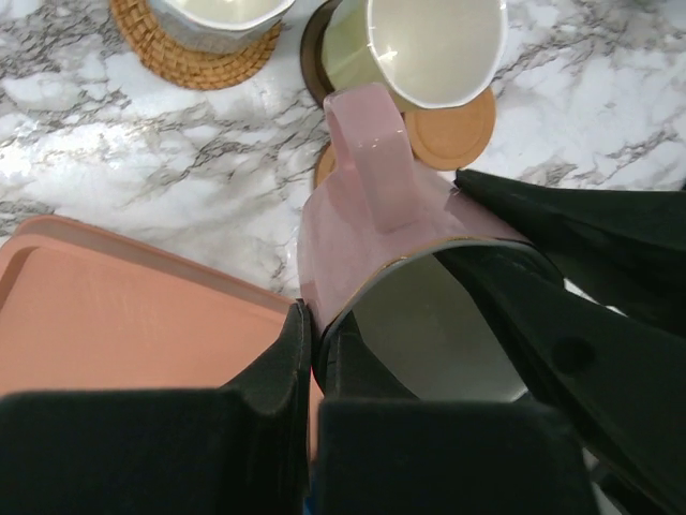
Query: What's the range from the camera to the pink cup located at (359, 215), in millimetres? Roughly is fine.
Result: 131 mm
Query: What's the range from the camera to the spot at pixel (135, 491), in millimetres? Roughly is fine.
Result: 30 mm
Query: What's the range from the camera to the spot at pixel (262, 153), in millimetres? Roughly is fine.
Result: 315 mm
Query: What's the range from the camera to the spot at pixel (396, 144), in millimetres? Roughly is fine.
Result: 105 mm
